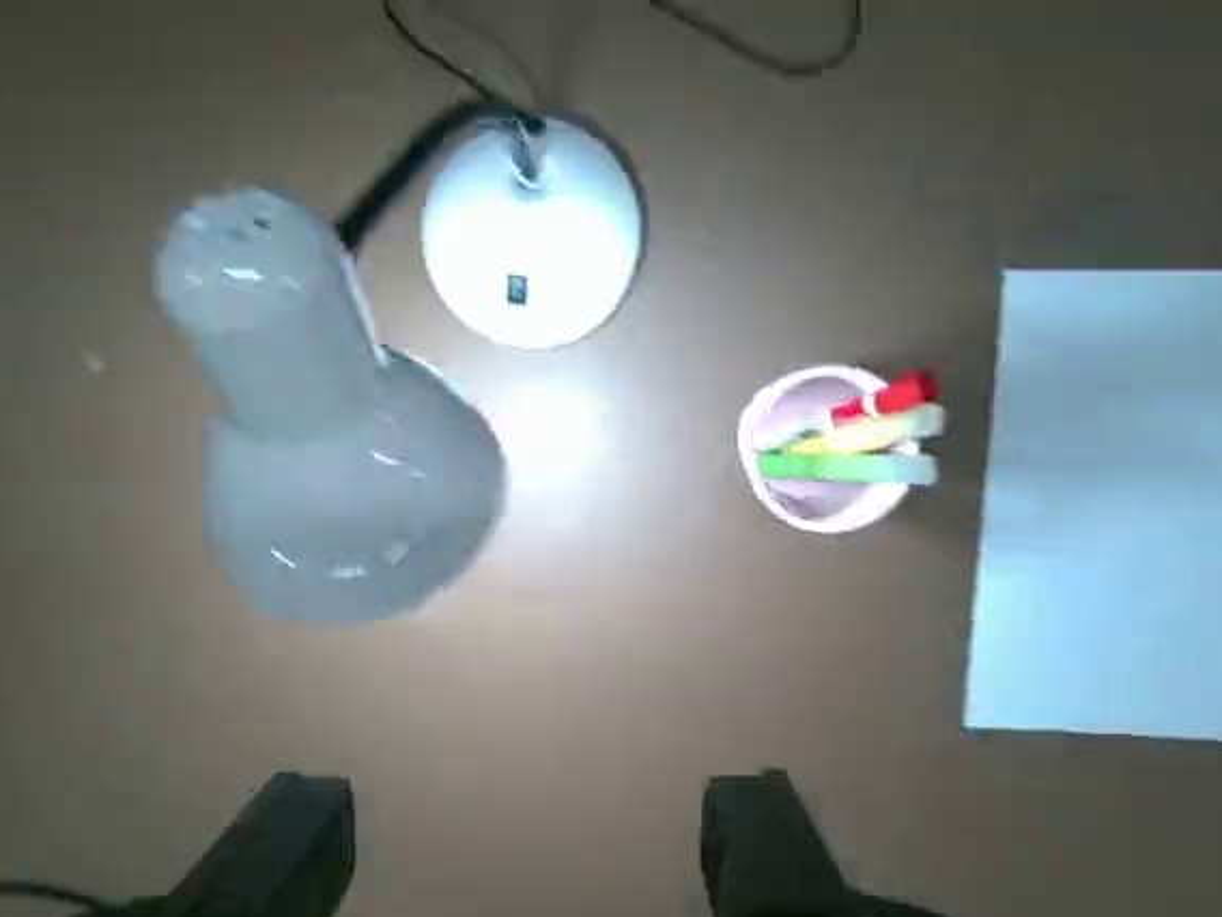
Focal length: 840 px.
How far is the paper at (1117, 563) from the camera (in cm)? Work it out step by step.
Physical size ≈ 29.6 cm
Opposite edges: (1117, 272), (1117, 732)
Size in the image = 732 - 272 = 460 px
Depth = focal length · physical size / size in the image = 840 · 29.6 / 460 = 54.1 cm
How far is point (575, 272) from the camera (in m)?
0.51
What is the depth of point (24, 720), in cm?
62.7
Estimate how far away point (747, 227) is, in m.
0.52
